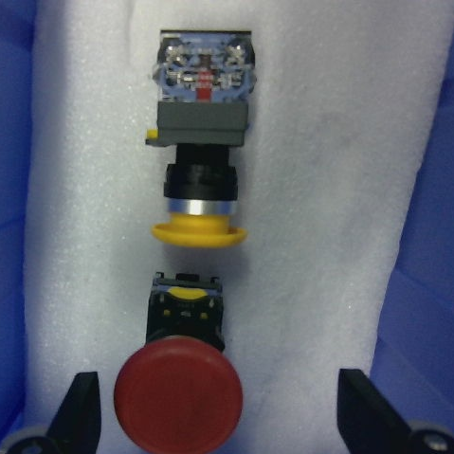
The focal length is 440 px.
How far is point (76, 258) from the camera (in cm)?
19.9
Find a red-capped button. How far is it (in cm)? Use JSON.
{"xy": [177, 393], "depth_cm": 12.6}
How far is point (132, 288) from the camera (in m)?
0.201
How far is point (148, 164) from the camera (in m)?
0.191
